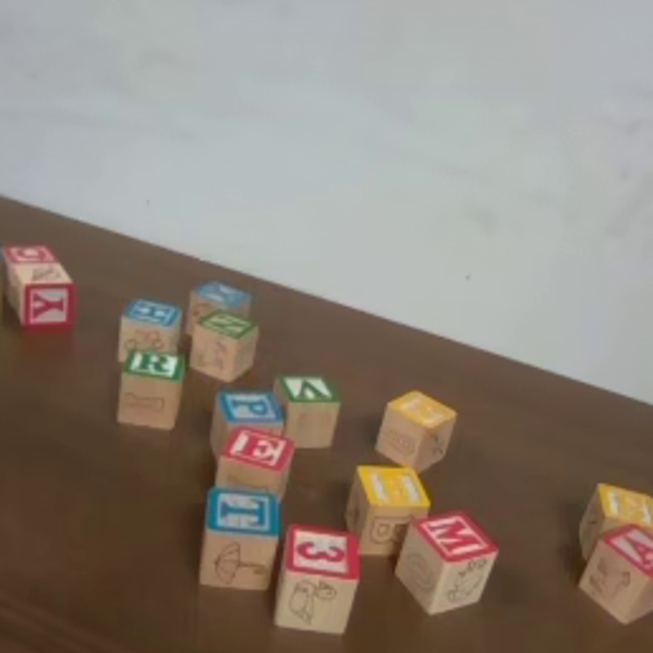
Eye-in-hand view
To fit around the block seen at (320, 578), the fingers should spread 3.0 cm.
